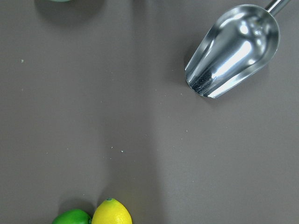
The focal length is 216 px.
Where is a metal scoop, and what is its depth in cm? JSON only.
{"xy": [233, 51], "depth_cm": 33.1}
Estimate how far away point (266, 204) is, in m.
0.355
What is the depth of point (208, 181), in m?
0.364
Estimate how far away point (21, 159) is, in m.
0.402
